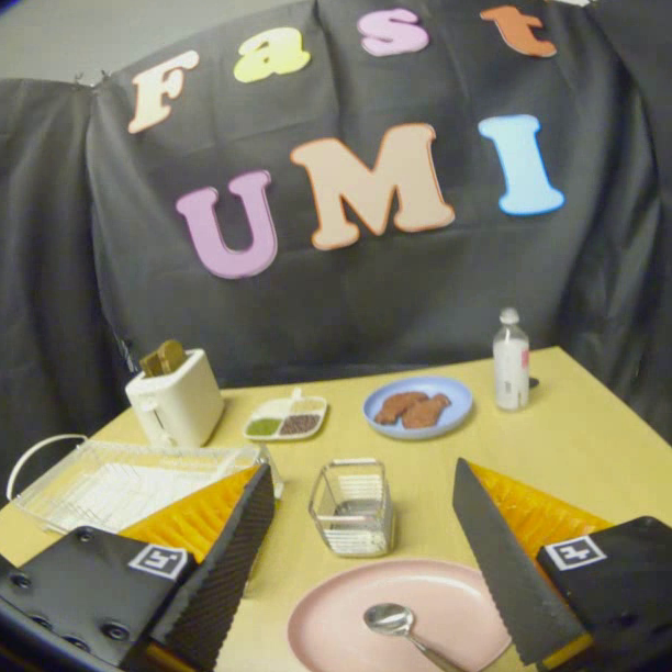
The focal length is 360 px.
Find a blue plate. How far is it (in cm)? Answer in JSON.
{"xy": [433, 385], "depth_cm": 70.4}
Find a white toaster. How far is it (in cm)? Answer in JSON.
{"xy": [175, 400], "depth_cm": 61.3}
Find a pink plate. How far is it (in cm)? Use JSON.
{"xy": [448, 583], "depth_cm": 28.8}
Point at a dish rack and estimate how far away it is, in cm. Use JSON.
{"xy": [116, 479], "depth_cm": 51.8}
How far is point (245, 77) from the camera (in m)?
0.715
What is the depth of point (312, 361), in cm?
100.2
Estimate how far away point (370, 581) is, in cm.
30.9
